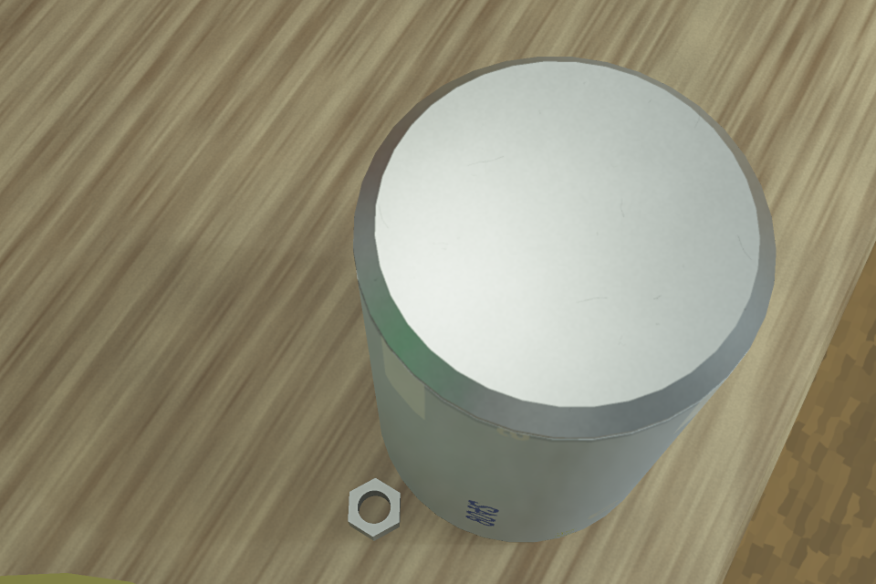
### quick q: pixel (x=531, y=358) under 30 cm from the cam? Yes or no?
yes

### Estimate the true distance between the nut at (x=366, y=493) and the can at (x=553, y=287). Use cm.
11.1

### Could you check if the can at (x=553, y=287) is closer to the camera than 7 cm? Yes or no?
no

### how far away is pixel (x=404, y=344) from the camera in this shot
Use cm.
17.3

